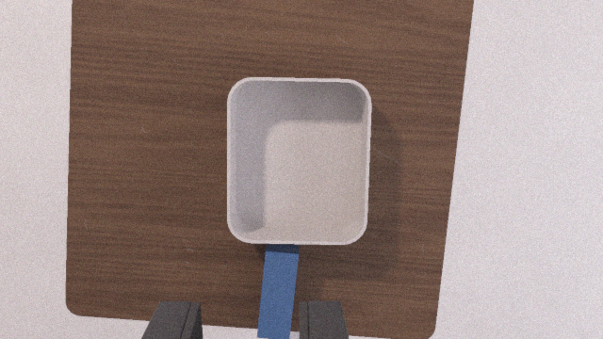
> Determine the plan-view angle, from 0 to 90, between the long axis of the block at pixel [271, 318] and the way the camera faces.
8 deg
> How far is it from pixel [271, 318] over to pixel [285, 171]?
0.100 meters
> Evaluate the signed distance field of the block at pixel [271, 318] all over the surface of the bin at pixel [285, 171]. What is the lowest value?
0.008 meters
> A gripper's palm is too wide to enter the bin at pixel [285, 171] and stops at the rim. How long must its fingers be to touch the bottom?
0.036 meters
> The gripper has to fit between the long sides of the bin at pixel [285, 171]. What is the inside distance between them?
0.086 meters
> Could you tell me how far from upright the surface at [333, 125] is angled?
90 deg
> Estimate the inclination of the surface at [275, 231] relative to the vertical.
1 deg
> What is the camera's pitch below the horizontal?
82 deg
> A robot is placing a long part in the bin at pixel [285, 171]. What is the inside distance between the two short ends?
0.102 meters
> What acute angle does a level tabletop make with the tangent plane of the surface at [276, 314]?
0 deg
